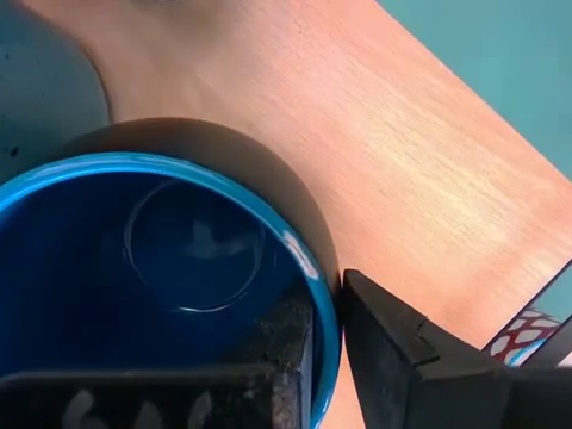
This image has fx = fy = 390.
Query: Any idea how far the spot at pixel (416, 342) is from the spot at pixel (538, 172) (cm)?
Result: 15.3 cm.
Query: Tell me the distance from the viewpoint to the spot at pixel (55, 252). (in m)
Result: 0.123 m.
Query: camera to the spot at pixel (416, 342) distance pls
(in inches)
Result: 2.5 in.
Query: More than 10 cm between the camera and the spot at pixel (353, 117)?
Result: Yes.
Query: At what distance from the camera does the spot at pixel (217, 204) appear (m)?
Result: 0.153 m.
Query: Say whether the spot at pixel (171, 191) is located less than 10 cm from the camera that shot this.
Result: No.
